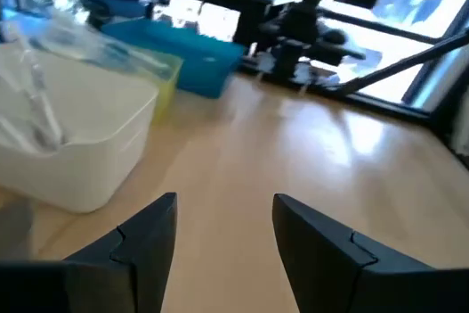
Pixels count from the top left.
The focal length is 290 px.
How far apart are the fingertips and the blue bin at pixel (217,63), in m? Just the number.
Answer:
0.421
